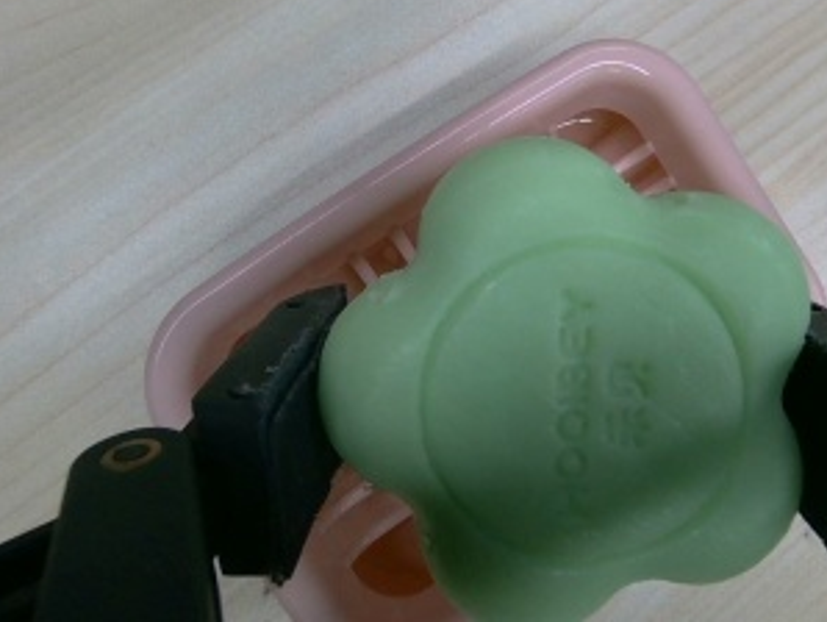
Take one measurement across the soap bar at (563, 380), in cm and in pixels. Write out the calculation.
True span ≈ 5.9 cm
Opposite edges: (323, 371), (781, 389)
Apparent span = √((781 − 323)² + (389 − 371)²) = 458 px
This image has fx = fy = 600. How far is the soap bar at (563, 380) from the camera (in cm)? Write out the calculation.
Depth = focal length × true span / apparent span = 600 × 5.9 / 458 = 7.7 cm
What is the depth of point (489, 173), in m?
0.072
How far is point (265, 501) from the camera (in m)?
0.068
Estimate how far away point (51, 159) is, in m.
0.136
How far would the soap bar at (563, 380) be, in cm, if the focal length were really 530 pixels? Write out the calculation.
Depth = focal length × true span / apparent span = 530 × 5.9 / 458 = 6.8 cm
